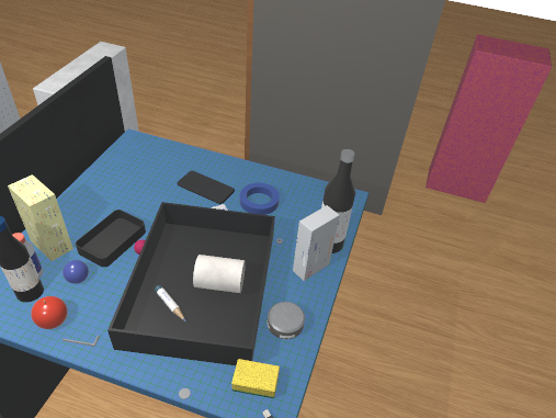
[request] What's the distance from my viewpoint to the can at (285, 320)? Answer in a sentence.
[reply] Its depth is about 1.097m.
[request] Taking 0.6m as the threshold, is the marker at (169, 302) beyond it from the camera? Answer yes or no.
[reply] Yes.
[request] How much distance lies between the can at (285, 320) and the surface at (326, 200), point to point? Tell me briefly.
[reply] Around 0.310m, point to point.
